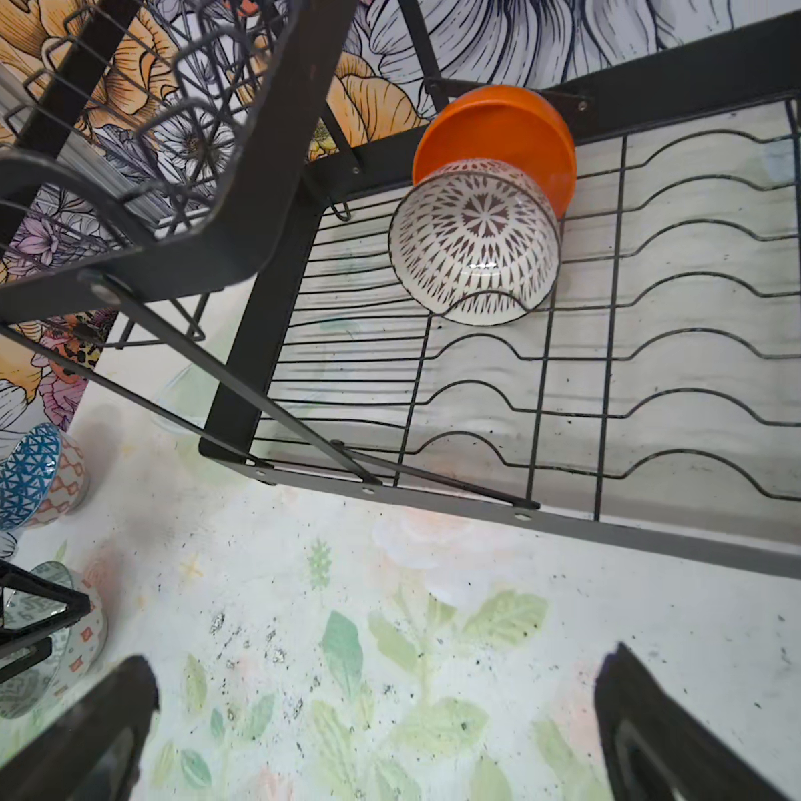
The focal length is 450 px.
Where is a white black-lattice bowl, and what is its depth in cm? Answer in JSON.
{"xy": [475, 245], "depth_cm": 33.7}
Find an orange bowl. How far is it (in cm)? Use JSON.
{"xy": [502, 123], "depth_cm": 29.1}
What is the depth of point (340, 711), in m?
0.301
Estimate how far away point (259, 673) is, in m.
0.338
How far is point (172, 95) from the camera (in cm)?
51.5
